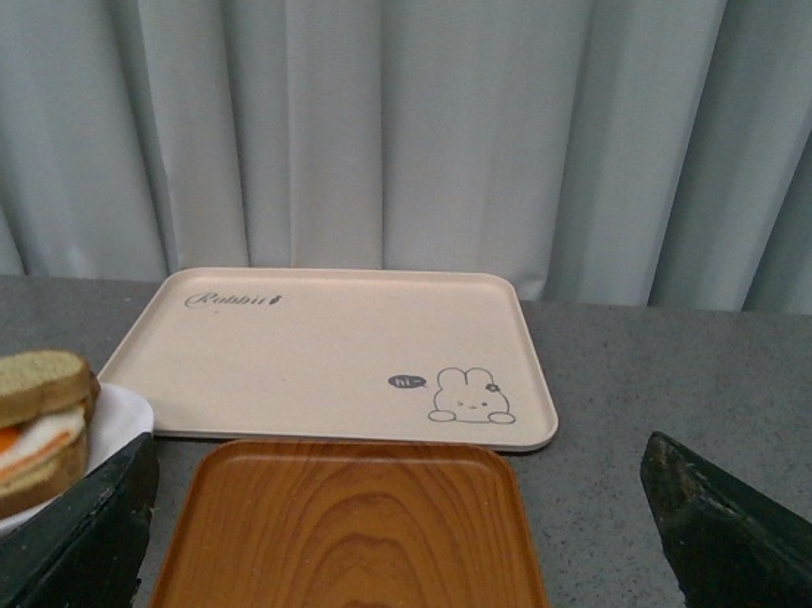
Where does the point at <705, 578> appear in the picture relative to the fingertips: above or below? below
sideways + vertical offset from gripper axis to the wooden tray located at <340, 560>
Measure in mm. 8 to the left; 238 down
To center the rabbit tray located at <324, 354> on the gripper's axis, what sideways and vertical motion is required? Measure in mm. 24 to the left; 234 down
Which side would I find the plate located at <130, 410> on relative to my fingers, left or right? left
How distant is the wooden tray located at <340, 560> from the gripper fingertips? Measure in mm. 286
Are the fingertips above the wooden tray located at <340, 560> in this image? yes
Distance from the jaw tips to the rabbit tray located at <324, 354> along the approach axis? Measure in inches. 14.8
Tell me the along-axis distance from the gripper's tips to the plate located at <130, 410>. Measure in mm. 255
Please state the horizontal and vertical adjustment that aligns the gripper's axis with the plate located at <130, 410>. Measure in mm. 160 to the left; 202 down
